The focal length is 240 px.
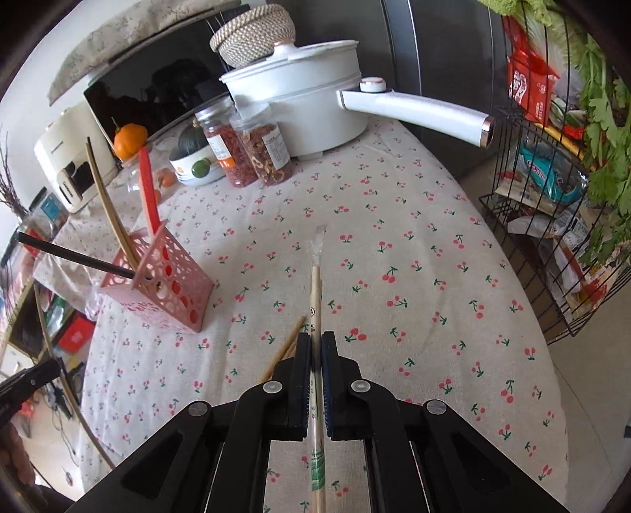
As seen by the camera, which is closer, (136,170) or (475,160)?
(136,170)

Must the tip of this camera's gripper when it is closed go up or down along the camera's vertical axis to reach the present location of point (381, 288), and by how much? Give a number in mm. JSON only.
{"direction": "up", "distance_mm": 27}

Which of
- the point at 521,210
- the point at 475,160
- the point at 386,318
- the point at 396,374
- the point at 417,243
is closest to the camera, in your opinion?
the point at 396,374

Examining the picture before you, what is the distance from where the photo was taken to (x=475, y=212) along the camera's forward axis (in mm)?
234

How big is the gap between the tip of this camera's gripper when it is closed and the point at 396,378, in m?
0.08

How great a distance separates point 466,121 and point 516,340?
8.59 inches

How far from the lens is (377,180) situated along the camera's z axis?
298 millimetres

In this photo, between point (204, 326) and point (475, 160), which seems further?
point (475, 160)

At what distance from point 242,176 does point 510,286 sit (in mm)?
386

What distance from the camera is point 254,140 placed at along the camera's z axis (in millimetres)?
279

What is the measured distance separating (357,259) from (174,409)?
9.56 inches

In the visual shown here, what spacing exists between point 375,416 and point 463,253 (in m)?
0.20

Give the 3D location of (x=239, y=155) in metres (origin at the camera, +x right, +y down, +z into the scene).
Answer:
(-0.118, -0.185, 0.322)

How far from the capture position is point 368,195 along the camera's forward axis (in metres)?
0.28

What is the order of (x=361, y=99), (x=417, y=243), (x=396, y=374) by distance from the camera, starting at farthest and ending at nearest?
(x=361, y=99), (x=417, y=243), (x=396, y=374)

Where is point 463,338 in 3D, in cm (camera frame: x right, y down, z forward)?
(11.8, 4.9, 16.6)

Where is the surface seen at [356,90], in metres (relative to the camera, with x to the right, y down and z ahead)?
(0.053, -0.255, 0.255)

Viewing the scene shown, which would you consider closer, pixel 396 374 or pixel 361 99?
pixel 396 374

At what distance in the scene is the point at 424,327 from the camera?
183mm

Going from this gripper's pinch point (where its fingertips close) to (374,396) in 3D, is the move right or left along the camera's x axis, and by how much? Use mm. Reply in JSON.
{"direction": "right", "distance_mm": 18}

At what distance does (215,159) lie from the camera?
34.8 centimetres

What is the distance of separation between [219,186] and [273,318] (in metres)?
0.29

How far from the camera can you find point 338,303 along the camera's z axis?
21.6 cm

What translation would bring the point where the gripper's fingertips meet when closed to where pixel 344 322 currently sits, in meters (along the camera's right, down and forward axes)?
(0.022, 0.002, 0.075)

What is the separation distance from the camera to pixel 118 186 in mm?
449

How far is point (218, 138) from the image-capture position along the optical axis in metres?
0.29

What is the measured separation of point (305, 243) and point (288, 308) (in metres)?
0.08
